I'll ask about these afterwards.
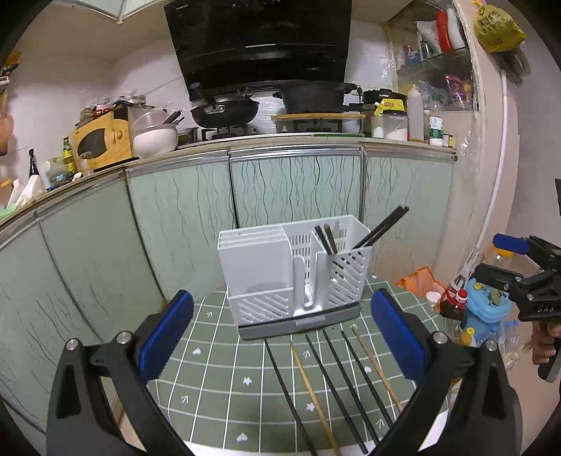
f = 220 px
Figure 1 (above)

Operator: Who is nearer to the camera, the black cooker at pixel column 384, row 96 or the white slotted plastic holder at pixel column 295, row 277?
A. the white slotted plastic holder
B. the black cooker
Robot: A
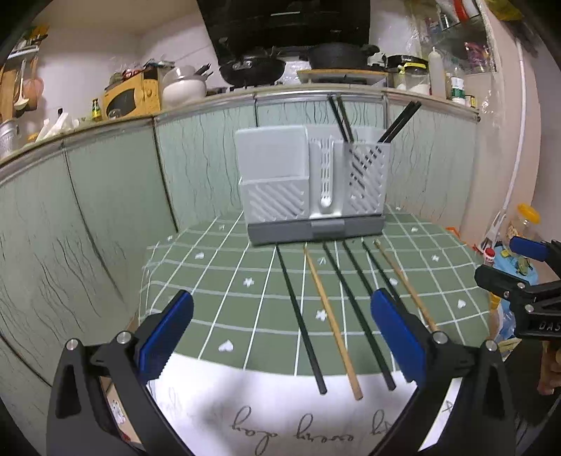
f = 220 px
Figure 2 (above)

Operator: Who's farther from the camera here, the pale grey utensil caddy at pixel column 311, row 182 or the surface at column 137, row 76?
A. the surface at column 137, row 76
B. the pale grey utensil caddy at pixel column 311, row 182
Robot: A
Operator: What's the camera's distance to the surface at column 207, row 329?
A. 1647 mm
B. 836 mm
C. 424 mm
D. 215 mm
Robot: D
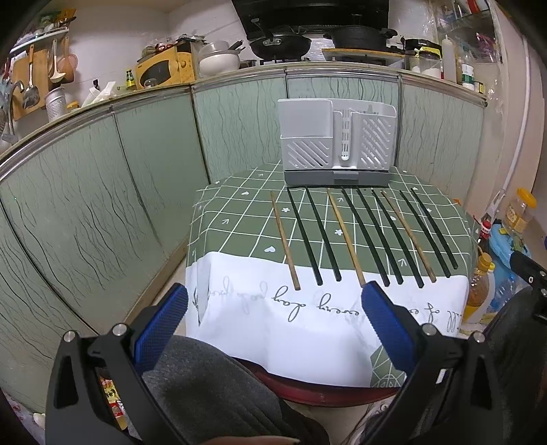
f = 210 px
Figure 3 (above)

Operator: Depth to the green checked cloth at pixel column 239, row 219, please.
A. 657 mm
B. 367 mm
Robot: B
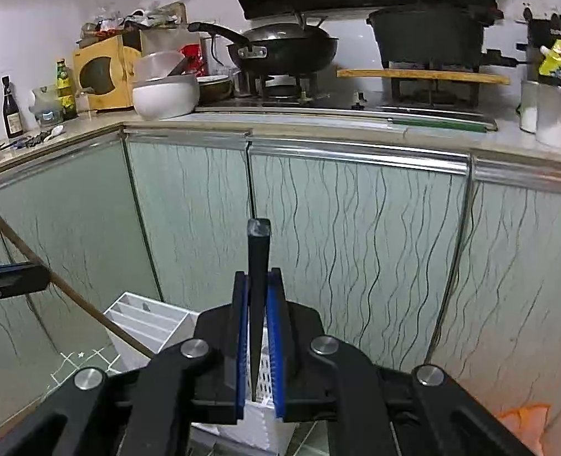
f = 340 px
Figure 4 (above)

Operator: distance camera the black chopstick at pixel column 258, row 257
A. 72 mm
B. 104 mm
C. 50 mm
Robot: B
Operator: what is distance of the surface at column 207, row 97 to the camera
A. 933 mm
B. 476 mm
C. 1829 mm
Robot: A
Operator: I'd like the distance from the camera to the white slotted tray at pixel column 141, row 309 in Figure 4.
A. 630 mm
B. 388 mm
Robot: B
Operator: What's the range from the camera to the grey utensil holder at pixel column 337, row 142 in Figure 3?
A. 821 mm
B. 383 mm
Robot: B
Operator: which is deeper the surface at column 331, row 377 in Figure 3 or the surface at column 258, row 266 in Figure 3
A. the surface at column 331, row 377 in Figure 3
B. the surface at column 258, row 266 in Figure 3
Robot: B
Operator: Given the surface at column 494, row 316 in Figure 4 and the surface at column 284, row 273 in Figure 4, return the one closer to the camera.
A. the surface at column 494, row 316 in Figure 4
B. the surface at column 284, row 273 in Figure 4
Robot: A
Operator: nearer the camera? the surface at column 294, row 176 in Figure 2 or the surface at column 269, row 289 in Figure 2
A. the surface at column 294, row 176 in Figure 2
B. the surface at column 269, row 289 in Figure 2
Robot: B
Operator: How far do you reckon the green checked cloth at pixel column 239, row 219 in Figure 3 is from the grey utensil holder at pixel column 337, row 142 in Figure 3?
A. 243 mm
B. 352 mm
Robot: A
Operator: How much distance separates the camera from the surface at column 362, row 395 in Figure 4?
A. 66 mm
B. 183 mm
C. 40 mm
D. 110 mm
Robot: A
